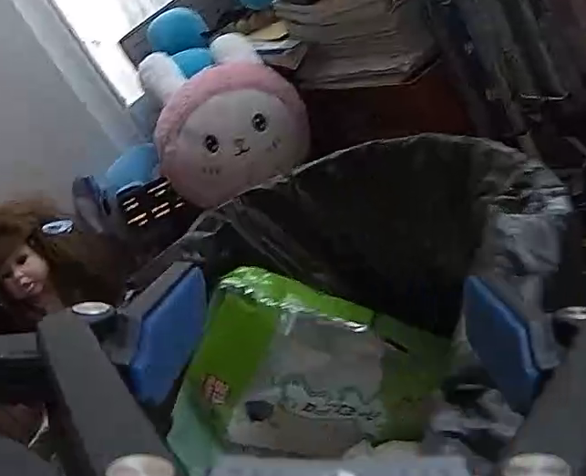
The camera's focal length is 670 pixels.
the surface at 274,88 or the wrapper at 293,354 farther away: the surface at 274,88
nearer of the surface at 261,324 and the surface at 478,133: the surface at 261,324
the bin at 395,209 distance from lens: 34.5 cm
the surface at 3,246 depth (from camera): 74.6 cm
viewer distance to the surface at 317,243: 38.7 cm
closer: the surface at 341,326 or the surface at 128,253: the surface at 341,326
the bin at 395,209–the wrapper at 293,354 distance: 9.4 cm
